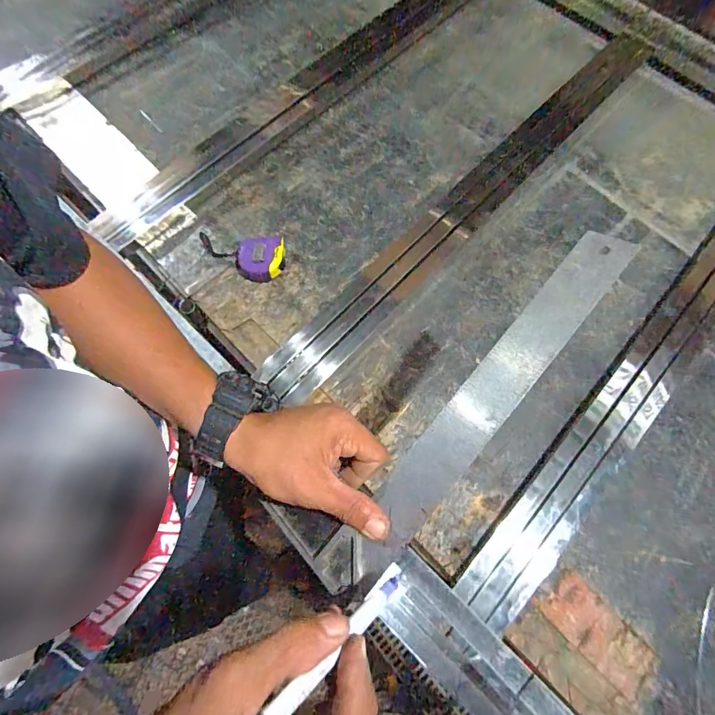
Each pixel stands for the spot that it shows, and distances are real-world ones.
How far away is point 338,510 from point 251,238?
532mm

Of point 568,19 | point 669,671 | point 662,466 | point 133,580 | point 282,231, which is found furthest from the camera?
point 568,19

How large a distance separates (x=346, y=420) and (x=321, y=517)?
0.084m

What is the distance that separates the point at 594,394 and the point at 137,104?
967 millimetres

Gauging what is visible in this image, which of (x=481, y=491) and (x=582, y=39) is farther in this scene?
(x=582, y=39)

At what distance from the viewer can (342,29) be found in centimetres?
99.2

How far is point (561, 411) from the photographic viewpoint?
608 mm

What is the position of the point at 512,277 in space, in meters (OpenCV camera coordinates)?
(0.266, -0.137, 0.692)

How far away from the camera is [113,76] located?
83.0cm

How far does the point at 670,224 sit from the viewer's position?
0.733 metres

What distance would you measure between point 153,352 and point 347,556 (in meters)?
0.212

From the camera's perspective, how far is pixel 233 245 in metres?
0.692

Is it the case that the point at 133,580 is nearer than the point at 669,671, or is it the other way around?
the point at 133,580

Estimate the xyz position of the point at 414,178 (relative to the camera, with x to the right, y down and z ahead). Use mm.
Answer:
(106, -331, 755)

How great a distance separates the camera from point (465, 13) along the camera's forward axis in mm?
931

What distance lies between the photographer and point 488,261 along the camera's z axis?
70.3cm

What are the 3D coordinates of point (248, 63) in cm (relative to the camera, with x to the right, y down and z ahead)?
(-22.5, -60.8, 85.9)

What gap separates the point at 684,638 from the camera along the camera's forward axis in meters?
0.505

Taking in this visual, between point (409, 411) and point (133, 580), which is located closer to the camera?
point (133, 580)

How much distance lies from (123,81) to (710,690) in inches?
53.77

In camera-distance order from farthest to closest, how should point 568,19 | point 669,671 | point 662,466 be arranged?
point 568,19, point 662,466, point 669,671

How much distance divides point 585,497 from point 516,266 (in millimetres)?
383

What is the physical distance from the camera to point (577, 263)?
0.324 meters
